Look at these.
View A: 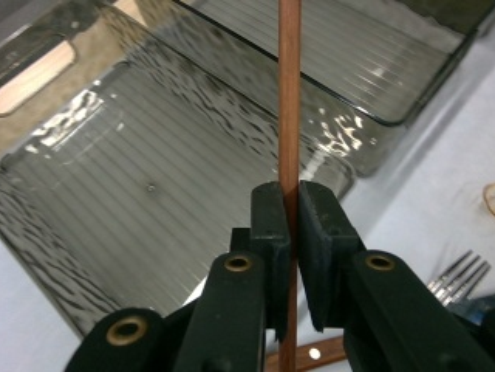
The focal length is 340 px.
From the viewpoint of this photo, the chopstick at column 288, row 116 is 3.5 inches away.
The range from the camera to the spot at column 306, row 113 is 9.4 inches.
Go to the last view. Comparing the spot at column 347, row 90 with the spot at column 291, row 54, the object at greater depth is the spot at column 347, row 90.
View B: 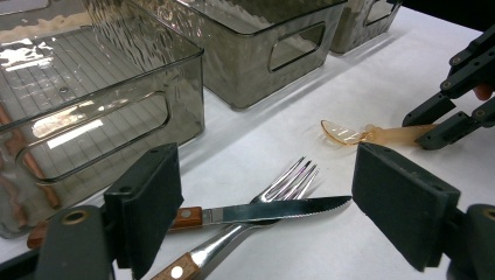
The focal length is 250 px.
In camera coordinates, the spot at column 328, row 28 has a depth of 10.5 inches.
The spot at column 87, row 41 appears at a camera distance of 12.2 inches.
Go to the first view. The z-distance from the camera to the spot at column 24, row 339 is 9.4 inches.
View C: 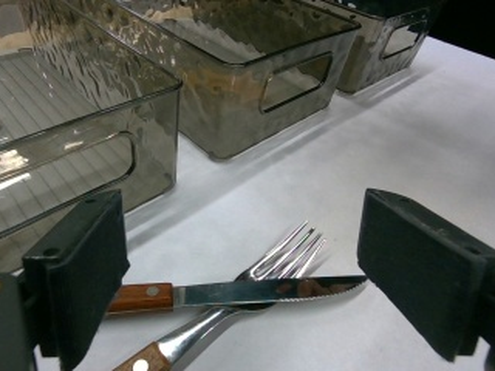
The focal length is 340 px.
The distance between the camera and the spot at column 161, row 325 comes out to 6.3 inches.
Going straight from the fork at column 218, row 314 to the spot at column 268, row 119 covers 6.0 inches.
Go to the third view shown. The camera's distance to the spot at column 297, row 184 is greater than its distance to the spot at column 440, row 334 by 6.8 inches.
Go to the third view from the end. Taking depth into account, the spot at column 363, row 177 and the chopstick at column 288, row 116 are 7.3 inches apart.
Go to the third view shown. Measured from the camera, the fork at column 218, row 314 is 6.4 inches away.
